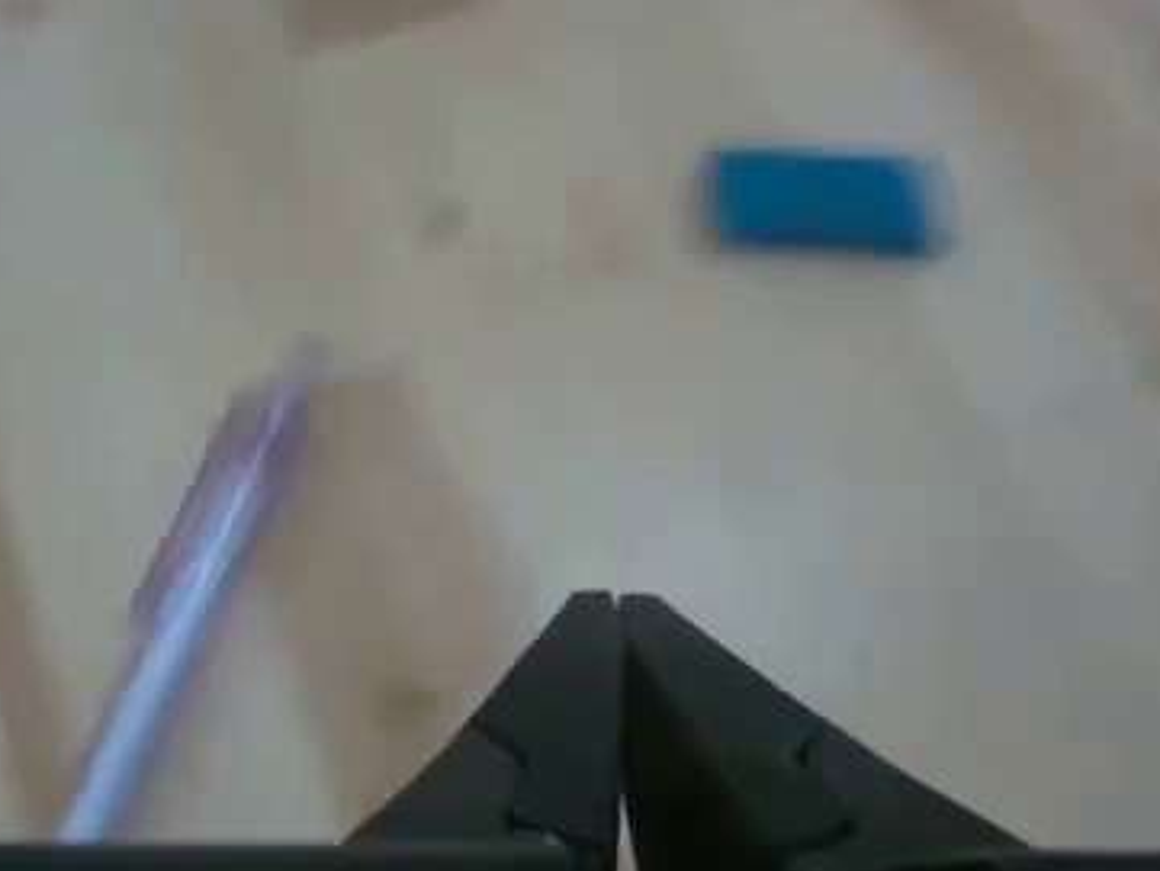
- How far is the purple pen at <252, 448> from where the picture was taken? Spell it out.
- Seven inches
- Could you tell me how long the blue eraser at <824, 200> is in the real world? Spell it out.
- Two inches
- Depth reading at the blue eraser at <824, 200>? Spell it out.
- Eight inches
